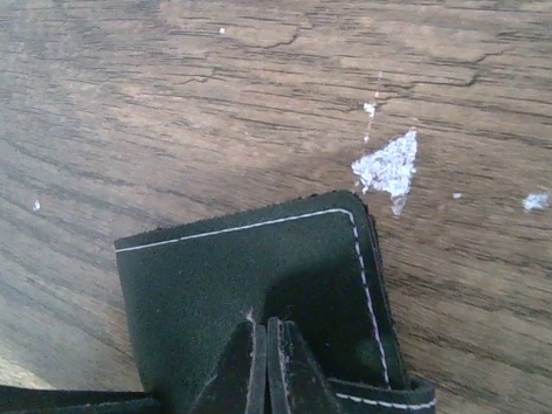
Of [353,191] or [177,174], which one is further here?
[177,174]

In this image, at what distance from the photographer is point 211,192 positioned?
129 mm

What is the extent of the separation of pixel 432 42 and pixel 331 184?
0.040 meters

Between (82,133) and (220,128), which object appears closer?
(220,128)

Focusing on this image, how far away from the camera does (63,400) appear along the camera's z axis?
0.362 feet

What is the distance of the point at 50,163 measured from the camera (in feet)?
0.508

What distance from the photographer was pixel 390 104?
10.8 cm

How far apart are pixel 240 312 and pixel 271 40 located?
0.070m

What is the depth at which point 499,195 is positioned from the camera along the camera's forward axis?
0.100 m

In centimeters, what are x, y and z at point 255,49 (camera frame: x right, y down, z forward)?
(-0.6, -4.3, 12.1)

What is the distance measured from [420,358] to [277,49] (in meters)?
0.084

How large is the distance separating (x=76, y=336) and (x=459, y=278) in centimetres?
12.2

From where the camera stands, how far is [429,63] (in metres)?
0.104

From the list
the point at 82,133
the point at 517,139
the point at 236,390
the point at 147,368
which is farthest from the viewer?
the point at 82,133

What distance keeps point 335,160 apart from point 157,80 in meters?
0.061

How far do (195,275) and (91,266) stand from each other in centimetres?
5.3

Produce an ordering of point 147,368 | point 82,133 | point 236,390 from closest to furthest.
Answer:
point 236,390, point 147,368, point 82,133

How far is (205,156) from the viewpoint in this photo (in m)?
0.129

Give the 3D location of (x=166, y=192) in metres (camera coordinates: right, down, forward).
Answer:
(-0.033, -0.004, 0.135)

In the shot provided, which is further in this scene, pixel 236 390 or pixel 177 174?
pixel 177 174

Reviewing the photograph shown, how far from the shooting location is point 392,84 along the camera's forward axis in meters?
0.107

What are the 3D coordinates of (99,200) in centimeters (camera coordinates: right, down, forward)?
(-5.7, -0.2, 14.6)

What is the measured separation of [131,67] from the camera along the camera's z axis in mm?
139
